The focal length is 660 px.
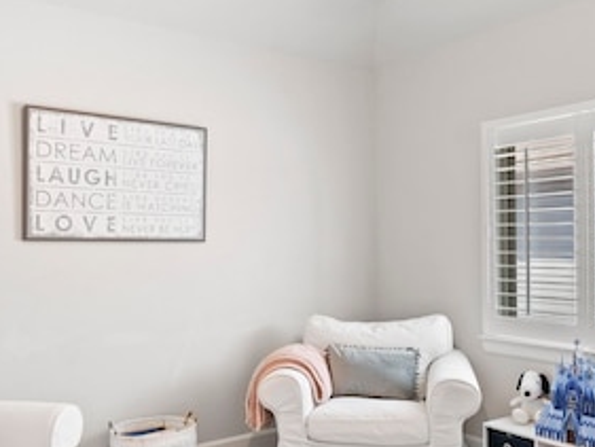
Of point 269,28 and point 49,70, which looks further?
point 269,28

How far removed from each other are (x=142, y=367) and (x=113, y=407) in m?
0.24

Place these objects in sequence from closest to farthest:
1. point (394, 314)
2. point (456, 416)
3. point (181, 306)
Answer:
point (456, 416)
point (181, 306)
point (394, 314)

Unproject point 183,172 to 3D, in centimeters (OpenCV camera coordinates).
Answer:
(-60, -27, 356)

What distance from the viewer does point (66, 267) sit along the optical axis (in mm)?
3221

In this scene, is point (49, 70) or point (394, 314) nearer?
point (49, 70)

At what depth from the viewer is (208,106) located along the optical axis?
3687mm

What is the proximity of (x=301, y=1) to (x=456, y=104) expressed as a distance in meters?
1.05

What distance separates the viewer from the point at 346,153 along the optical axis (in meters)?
4.24

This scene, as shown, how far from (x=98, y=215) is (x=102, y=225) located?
0.06 metres

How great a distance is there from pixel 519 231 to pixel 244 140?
160 centimetres

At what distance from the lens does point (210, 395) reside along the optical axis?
12.0 ft

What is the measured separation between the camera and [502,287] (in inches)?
140

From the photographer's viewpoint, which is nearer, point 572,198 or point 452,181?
point 572,198

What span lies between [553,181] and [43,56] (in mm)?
2549

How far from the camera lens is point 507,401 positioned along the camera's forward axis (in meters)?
3.48

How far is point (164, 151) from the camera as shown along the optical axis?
349cm

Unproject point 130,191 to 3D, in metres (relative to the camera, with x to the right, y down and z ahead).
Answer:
(-0.84, -0.16, 3.38)

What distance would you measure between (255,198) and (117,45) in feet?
3.61

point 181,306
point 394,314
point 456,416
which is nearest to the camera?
point 456,416

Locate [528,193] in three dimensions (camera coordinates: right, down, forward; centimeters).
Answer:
(121, -15, 344)

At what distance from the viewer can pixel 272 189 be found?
155 inches

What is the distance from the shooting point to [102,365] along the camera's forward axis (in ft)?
10.9
